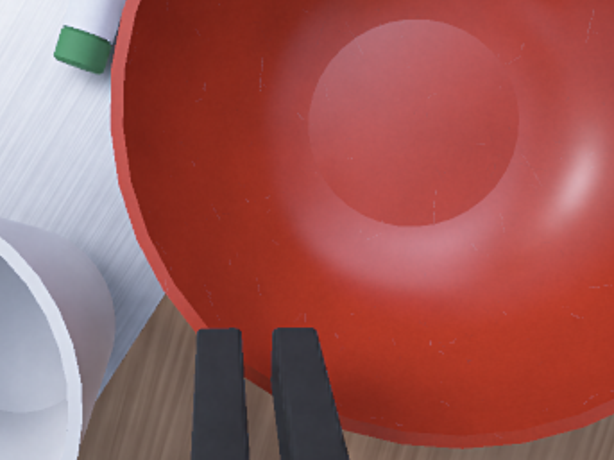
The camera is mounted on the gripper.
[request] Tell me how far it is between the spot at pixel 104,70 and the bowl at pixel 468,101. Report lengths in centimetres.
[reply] 10.9
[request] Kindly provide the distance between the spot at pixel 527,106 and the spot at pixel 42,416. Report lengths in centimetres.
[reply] 17.1
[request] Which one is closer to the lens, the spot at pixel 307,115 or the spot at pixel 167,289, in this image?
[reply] spot at pixel 167,289
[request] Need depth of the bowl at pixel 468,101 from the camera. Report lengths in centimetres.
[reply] 20.3
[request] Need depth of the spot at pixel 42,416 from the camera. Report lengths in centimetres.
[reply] 20.3
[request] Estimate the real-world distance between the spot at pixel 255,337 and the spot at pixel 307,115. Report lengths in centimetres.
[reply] 7.0
